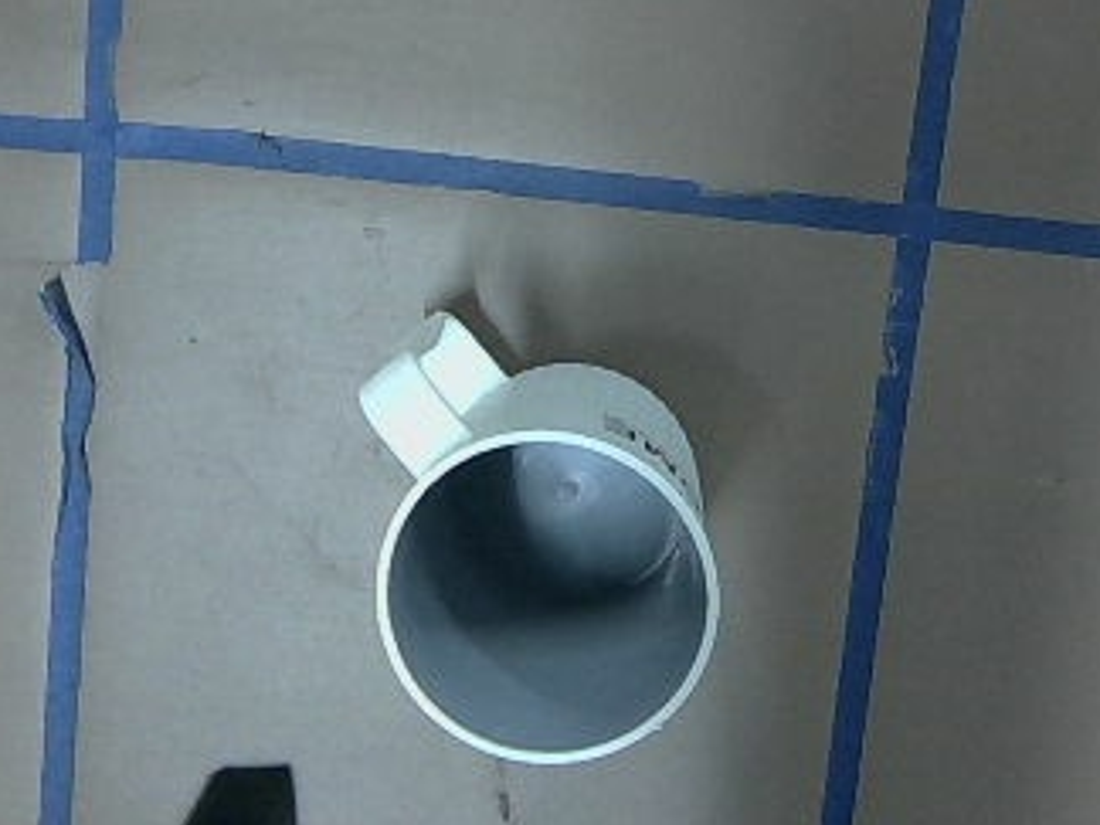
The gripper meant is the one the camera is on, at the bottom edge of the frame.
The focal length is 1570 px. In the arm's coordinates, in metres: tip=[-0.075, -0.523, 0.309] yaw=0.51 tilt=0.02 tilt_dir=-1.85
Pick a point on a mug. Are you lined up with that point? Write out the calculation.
Mug: pixel (548, 565)
Going straight down, the gripper lands at: (697, 310)
Gap right in the picture ≈ -0.046 m
Gap up in the picture ≈ -0.078 m
Picture right, in the arm's axes = (cos(yaw), sin(yaw)) = (cos(0.51), sin(0.51)) = (0.873, 0.488)
Picture up, in the arm's axes = (-sin(yaw), cos(yaw)) = (-0.488, 0.873)
Move = gap right × picture right + gap up × picture up = -0.046 × (0.873, 0.488) + (-0.078) × (-0.488, 0.873) = (-0.002, -0.091) m
Goal = tip + move = (-0.075, -0.523) + (-0.002, -0.091) = (-0.077, -0.614) m
Length of the move = √((-0.002)² + (-0.091)²) = 0.091 m
Lined up (within 0.02 m)? 0.091 ≥ 0.02, so no
